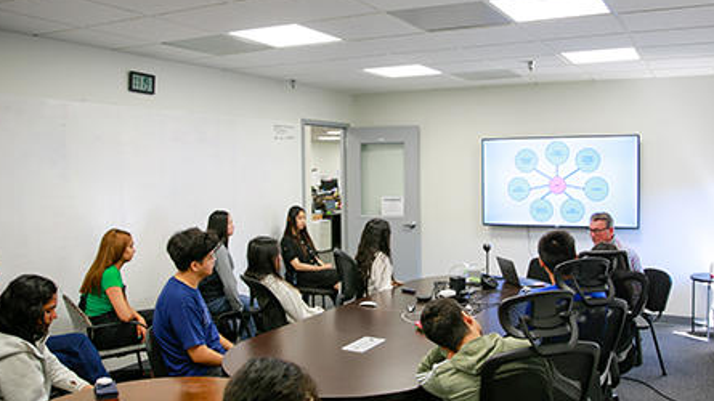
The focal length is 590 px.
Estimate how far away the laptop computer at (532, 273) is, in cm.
452.0
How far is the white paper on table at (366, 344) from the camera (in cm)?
292.2
